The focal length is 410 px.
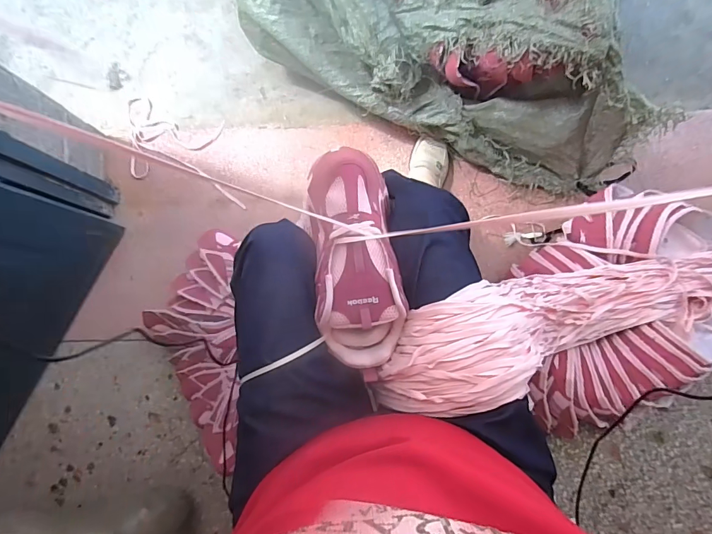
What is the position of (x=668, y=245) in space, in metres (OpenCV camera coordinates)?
(0.629, -0.044, 0.827)

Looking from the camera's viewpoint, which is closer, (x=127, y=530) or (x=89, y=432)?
(x=127, y=530)

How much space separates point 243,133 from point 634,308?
3.017 feet

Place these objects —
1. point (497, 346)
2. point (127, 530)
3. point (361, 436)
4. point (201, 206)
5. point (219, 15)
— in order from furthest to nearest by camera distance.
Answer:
point (219, 15) > point (201, 206) > point (127, 530) > point (497, 346) > point (361, 436)

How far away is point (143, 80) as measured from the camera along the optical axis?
3.597 ft

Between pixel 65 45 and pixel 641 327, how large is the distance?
159.0cm

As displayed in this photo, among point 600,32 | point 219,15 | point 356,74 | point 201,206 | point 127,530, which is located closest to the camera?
point 600,32

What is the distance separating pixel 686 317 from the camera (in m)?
0.806

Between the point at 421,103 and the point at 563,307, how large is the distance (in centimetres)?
50.4

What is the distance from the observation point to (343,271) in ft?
1.509

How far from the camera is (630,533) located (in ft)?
2.916

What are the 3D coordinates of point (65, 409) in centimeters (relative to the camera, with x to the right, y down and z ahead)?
(-66.3, 32.5, 93.8)

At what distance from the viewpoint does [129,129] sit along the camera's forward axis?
1.028 m

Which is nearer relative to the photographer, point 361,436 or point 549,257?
point 361,436

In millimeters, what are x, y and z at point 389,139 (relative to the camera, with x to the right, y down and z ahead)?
(80, -308, 988)

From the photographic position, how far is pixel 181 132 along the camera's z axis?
1017 mm

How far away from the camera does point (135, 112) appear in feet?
3.478

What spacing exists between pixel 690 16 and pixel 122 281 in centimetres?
163.6

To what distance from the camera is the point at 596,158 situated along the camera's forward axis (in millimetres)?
904

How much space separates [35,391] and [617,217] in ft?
4.292

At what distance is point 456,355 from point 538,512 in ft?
0.600

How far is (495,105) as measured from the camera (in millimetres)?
845

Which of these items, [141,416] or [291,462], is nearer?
[291,462]
